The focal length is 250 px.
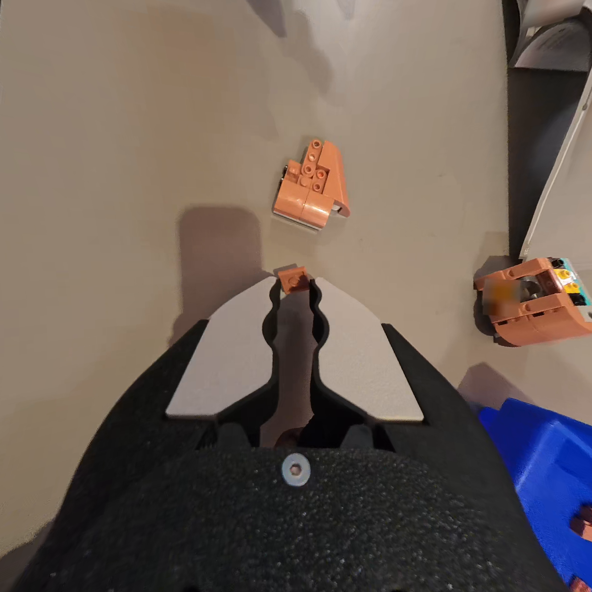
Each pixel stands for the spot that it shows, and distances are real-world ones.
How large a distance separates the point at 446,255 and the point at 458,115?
102 mm

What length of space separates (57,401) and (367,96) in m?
0.266

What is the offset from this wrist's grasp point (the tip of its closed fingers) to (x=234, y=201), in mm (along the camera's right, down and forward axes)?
(-37, -50, 9)

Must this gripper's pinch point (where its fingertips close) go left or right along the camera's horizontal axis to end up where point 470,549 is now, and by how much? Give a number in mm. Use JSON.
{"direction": "right", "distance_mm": 29}

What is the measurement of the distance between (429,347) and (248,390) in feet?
0.495

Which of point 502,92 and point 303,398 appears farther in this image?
point 502,92

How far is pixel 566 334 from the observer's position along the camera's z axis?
14.4 centimetres

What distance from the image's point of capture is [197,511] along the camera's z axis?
4.4 centimetres

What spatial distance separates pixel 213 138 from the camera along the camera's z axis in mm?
151

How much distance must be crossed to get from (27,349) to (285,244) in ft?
0.506

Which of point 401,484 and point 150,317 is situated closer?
point 401,484

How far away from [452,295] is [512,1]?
226 millimetres

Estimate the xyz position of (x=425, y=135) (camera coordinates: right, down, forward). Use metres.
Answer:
(0.091, -0.113, 0.175)

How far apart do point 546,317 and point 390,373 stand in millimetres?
139

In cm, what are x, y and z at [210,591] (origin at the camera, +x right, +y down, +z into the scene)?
(-1.3, 4.3, 3.6)

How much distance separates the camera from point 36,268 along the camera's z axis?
0.136 meters

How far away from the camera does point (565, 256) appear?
0.188 meters

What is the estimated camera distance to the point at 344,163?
165mm

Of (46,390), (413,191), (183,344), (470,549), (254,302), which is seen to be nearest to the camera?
(470,549)

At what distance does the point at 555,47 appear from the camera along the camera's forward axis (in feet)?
0.567

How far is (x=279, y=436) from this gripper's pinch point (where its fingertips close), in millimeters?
98

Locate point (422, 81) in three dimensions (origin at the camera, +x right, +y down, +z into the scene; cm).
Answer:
(8.9, -15.0, 17.4)

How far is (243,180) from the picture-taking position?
15.4 cm

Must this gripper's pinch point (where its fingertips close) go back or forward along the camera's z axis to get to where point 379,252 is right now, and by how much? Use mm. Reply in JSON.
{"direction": "forward", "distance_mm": 25}

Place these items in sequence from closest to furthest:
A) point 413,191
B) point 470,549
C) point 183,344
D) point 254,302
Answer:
1. point 470,549
2. point 183,344
3. point 254,302
4. point 413,191

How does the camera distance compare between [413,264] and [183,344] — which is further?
[413,264]

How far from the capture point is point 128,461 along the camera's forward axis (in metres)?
0.054
